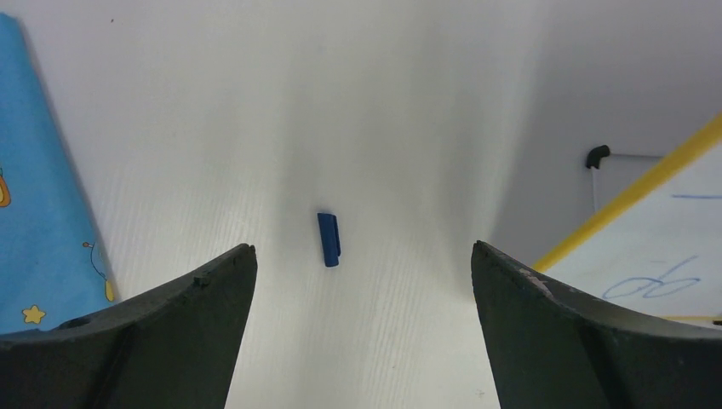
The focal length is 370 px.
**If I'm looking through this camera, how far away is the blue marker cap? [centimetres] Roughly is fine.**
about 28 cm

**Please report the left/right offset of the blue marker cap from the gripper. [centimetres] Roughly is fine.**
3 cm to the left

